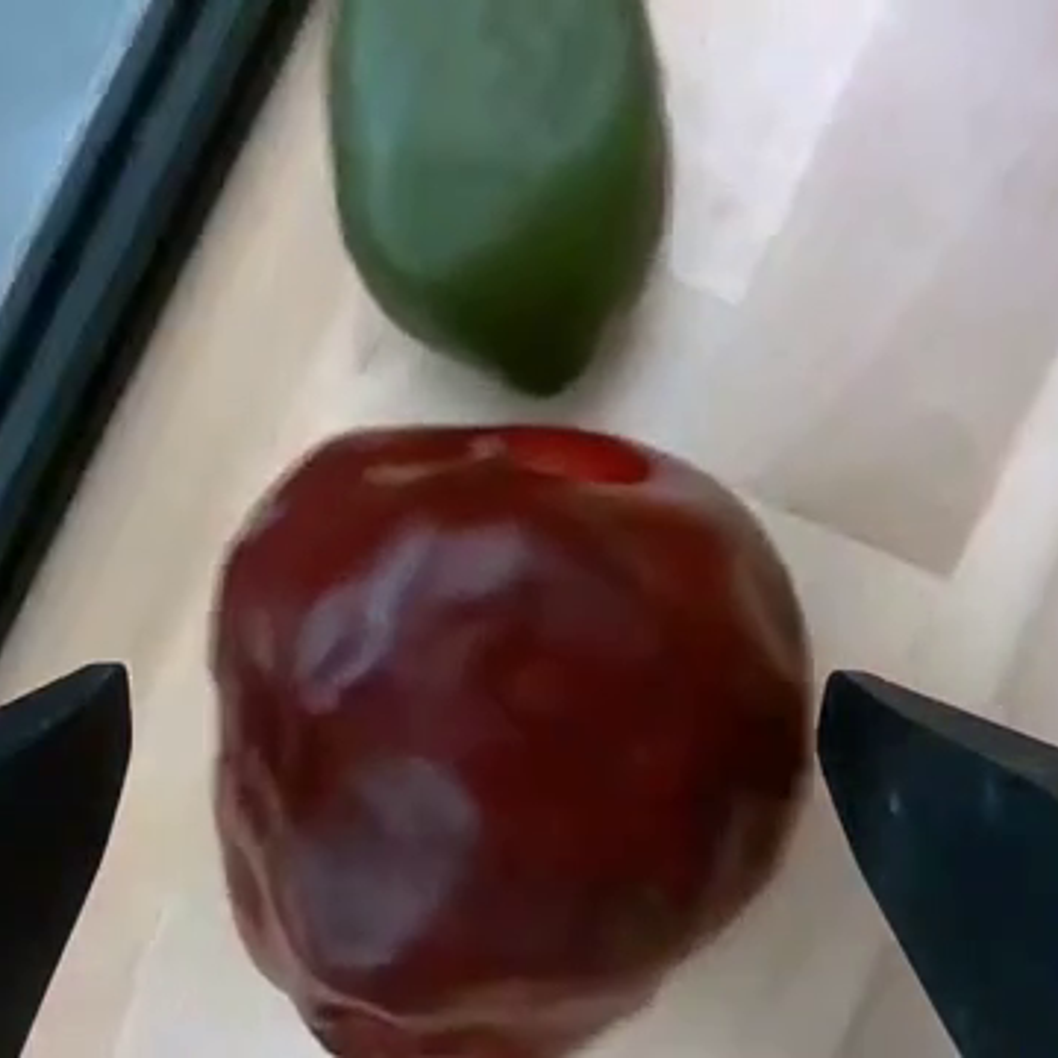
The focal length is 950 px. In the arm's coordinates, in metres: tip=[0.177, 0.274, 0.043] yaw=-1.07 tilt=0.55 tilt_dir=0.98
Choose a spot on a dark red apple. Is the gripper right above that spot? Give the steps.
Dark red apple: at (495, 721)
Spot straight below the gripper: (487, 705)
Error right in the picture: about 0.005 m
Error up in the picture: about -0.001 m
Picture right, in the arm's axes = (cos(yaw), sin(yaw)) = (cos(-1.07), sin(-1.07)) = (0.480, -0.877)
Picture up, in the arm's axes = (-sin(yaw), cos(yaw)) = (0.877, 0.480)
Move = error right * picture right + error up * picture up = 0.005 * (0.480, -0.877) + (-0.001) * (0.877, 0.480) = (0.002, -0.005) m
Goal = tip + move = (0.177, 0.274) + (0.002, -0.005) = (0.179, 0.269) m
Distance to move = sqrt(0.002^2 + (-0.005)^2) = 0.005 m
Lined up (within 0.02 m)? 0.005 < 0.02, so yes
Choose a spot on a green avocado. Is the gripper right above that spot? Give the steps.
Green avocado: at (504, 163)
Spot straight below the gripper: (487, 705)
Error right in the picture: about 0.002 m
Error up in the picture: about 0.071 m
Picture right, in the arm's axes = (cos(yaw), sin(yaw)) = (cos(-1.07), sin(-1.07)) = (0.480, -0.877)
Picture up, in the arm's axes = (-sin(yaw), cos(yaw)) = (0.877, 0.480)
Move = error right * picture right + error up * picture up = 0.002 * (0.480, -0.877) + 0.071 * (0.877, 0.480) = (0.063, 0.032) m
Goal = tip + move = (0.177, 0.274) + (0.063, 0.032) = (0.240, 0.306) m
Distance to move = sqrt(0.063^2 + 0.032^2) = 0.071 m
Lined up (within 0.02 m)? 0.071 >= 0.02, so no
